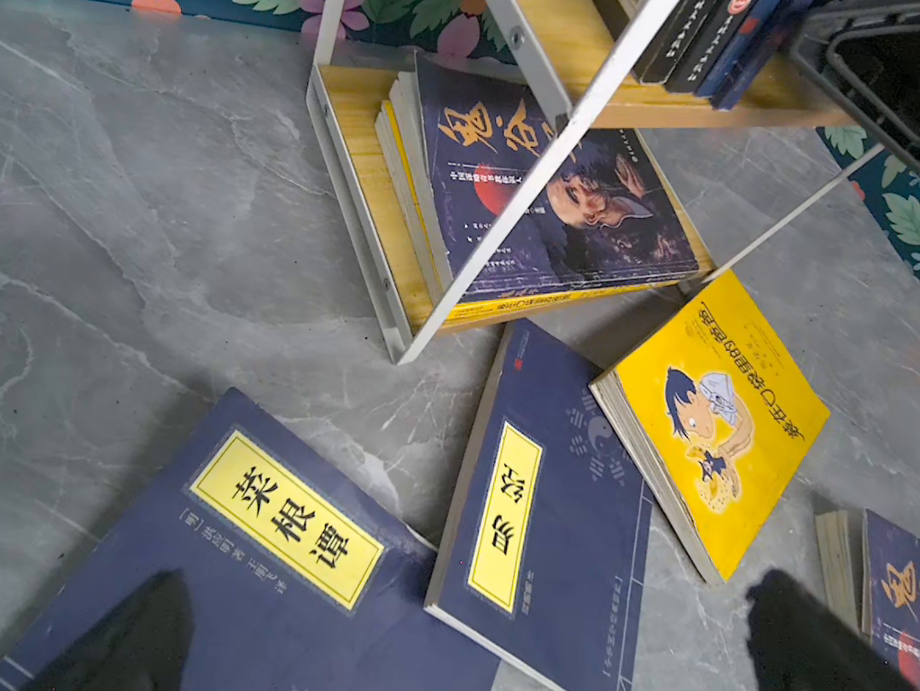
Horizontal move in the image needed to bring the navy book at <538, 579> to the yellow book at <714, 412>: right.
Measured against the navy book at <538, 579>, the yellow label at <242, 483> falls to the left in the image.
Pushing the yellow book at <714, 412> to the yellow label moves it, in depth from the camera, closer
